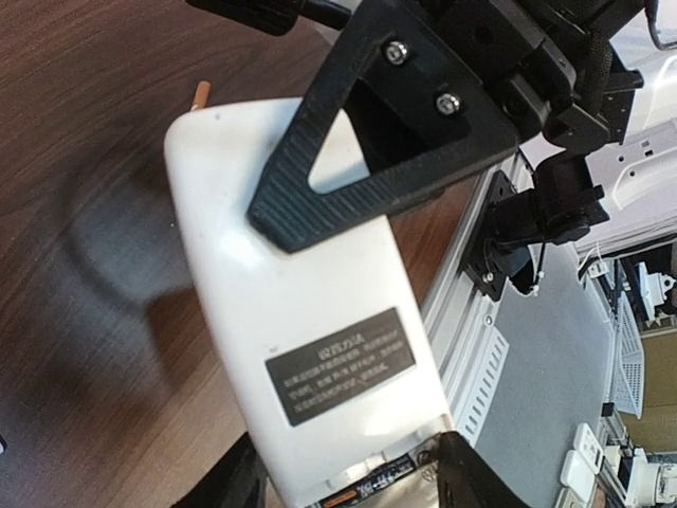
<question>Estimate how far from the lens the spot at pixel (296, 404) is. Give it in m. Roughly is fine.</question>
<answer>~0.07 m</answer>
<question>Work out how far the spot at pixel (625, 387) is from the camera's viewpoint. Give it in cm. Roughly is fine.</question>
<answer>~69 cm</answer>
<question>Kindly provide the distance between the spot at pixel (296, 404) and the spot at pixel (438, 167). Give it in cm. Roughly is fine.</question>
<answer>~7 cm</answer>
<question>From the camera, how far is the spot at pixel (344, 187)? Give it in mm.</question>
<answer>~82 mm</answer>
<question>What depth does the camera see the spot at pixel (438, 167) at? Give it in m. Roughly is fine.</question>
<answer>~0.09 m</answer>
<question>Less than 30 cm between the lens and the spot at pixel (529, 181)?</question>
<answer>No</answer>
